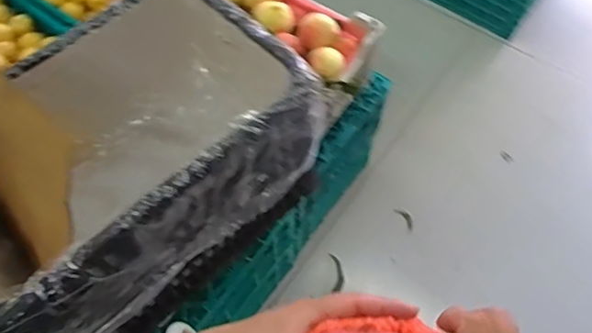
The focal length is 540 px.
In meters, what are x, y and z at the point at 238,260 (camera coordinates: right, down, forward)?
(-0.112, 0.182, 1.046)

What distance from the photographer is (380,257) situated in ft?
4.798

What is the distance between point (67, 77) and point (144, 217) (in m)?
0.291

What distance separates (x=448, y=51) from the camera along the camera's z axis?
1773 mm

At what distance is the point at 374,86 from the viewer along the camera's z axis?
48.32 inches

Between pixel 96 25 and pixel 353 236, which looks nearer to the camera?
pixel 96 25

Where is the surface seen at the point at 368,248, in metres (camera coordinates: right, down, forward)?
(0.197, 0.220, 1.470)

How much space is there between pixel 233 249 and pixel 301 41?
46.7 cm

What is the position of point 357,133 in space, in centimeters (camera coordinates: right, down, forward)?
(14.0, -7.6, 121.8)

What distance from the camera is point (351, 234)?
4.874ft

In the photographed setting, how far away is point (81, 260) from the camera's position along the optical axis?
59.0 cm

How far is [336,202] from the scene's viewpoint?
4.877 feet

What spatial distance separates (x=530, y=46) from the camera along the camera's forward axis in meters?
2.284

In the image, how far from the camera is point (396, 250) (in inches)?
57.64

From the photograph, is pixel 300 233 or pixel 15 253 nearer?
pixel 15 253

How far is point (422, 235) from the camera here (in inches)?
57.93

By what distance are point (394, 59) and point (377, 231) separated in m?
0.603

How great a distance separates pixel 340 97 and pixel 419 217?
49.5 centimetres

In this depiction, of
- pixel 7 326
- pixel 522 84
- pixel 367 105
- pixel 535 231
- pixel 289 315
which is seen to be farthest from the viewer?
pixel 522 84

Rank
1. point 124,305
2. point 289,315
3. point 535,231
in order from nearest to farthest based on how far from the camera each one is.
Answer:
point 289,315 < point 124,305 < point 535,231

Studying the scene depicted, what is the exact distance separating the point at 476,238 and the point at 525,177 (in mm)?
232

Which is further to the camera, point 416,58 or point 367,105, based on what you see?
point 416,58

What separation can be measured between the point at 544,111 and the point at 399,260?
0.644 m
